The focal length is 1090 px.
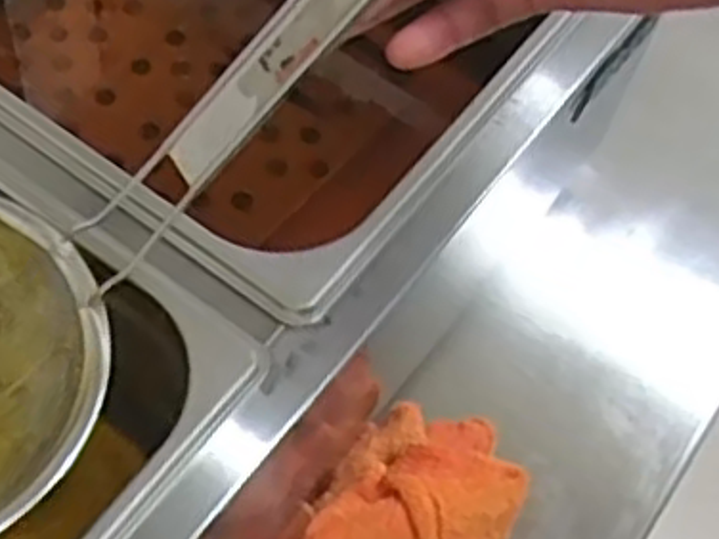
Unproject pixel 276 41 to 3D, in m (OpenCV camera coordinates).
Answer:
(-0.026, -0.069, 0.335)

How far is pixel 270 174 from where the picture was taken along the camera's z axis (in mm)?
569

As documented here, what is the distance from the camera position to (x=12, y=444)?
348 millimetres

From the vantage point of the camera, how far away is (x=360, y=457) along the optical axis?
20.51 inches

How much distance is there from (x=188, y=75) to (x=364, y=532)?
25.5cm

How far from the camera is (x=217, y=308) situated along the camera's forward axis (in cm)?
40.2

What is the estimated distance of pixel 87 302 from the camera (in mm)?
363

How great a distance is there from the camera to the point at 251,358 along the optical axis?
1.304 feet

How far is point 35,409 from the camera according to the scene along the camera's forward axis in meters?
0.352

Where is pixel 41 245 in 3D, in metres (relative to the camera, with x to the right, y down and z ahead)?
(-0.110, -0.008, 0.372)

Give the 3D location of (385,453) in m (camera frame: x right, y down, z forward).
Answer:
(0.012, 0.088, 0.516)

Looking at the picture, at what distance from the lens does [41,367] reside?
357 mm

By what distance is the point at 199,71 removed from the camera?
0.581 metres
